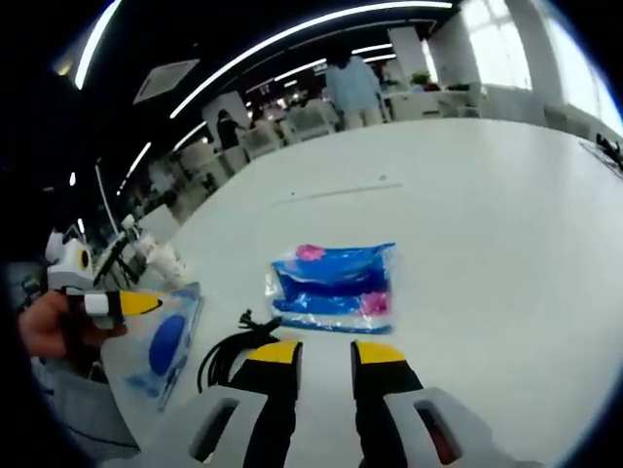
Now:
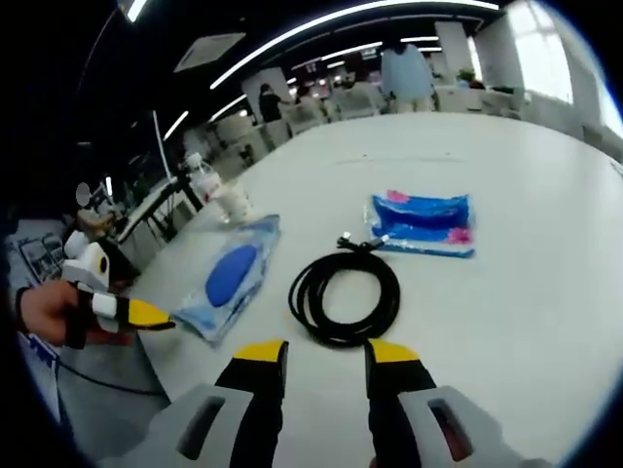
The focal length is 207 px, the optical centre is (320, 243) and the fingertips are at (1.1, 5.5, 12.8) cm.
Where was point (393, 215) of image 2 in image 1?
[297, 284]
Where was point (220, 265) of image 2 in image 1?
[159, 333]
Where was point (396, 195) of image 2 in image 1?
[309, 250]
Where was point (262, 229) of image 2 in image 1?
[187, 297]
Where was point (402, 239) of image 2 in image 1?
[307, 313]
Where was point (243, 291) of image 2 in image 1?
[174, 363]
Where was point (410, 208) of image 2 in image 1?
[315, 274]
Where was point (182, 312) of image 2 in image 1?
[134, 378]
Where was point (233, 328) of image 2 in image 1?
[171, 397]
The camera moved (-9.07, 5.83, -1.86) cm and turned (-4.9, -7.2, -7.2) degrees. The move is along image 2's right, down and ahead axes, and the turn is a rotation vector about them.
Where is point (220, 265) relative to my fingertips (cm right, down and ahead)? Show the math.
Match in image 1: (159, 333)
Lens distortion: too large to triangulate
Depth by eye ≈ 30.2 cm
Right of the camera ≈ -16.0 cm
Down from the camera ≈ 3.5 cm
From the fingertips = (right, down, depth) − fingertips = (-16.0, 3.5, 30.2) − (1.1, 5.5, 12.8) = (-17.1, -2.0, 17.4) cm
Between the fingers? no
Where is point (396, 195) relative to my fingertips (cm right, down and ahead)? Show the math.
Match in image 1: (309, 250)
Lens distortion: too large to triangulate
Depth by eye ≈ 28.6 cm
Right of the camera ≈ 11.3 cm
Down from the camera ≈ -7.2 cm
From the fingertips = (right, down, depth) − fingertips = (11.3, -7.2, 28.6) − (1.1, 5.5, 12.8) = (10.2, -12.7, 15.8) cm
Between the fingers? no
